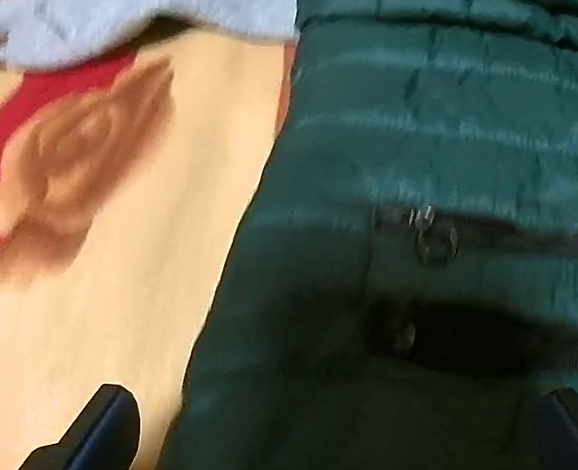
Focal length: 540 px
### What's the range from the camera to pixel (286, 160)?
19.4cm

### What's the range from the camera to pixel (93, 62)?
31.1cm

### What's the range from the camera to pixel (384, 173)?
18.8cm

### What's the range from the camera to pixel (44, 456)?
8.3cm

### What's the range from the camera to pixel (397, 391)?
13.7cm

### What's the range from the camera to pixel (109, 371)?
16.9cm

